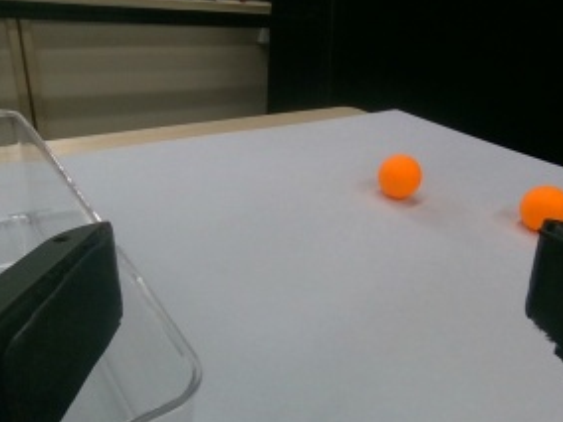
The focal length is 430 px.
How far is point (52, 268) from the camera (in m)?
0.067
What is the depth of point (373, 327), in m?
0.249
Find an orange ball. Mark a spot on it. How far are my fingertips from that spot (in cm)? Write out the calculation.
Where the fingertips would meet: pixel (316, 238), depth ≈ 11.4 cm
Orange ball: pixel (401, 173), depth ≈ 38.7 cm
Forward = object depth − fingertip depth = 38.7 − 11.4 = 27.3 cm
Right of the fingertips ≈ 10.0 cm
Down from the fingertips ≈ -4.1 cm
Straight-line distance = √(forward² + right² + down²) = √(27.3² + 10.0² + (-4.1)²) = 29.4 cm
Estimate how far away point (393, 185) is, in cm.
39.0
